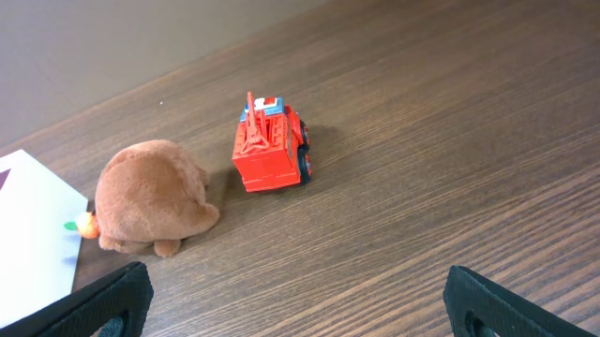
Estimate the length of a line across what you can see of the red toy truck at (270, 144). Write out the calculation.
Physical size ≈ 8.4 cm
Edge pixels: (267, 98), (273, 189)
Size in pixels = √((273 − 267)² + (189 − 98)²) = 91 px
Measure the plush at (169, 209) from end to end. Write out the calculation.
Physical size ≈ 10.0 cm
Edge pixels: (99, 177), (208, 228)
Size in pixels = √((208 − 99)² + (228 − 177)²) = 120 px
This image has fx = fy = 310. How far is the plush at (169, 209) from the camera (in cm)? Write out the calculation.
Distance = focal length × physical size ÷ size in pixels = 310 × 10.0 ÷ 120 = 25.8 cm
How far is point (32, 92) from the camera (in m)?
0.51
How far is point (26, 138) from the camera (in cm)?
54.3
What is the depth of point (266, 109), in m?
0.27
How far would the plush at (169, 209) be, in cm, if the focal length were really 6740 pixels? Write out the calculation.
Distance = focal length × physical size ÷ size in pixels = 6740 × 10.0 ÷ 120 = 561.7 cm
